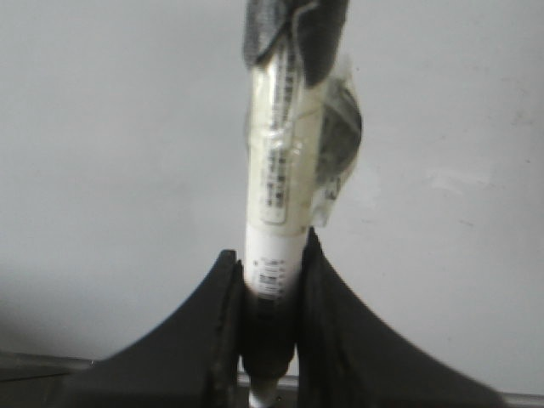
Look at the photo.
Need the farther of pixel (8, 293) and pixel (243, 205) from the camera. Pixel (8, 293)
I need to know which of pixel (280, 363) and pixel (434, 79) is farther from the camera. Pixel (434, 79)
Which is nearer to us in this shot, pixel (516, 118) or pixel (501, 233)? Pixel (516, 118)
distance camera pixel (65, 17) Roughly 17.1 centimetres
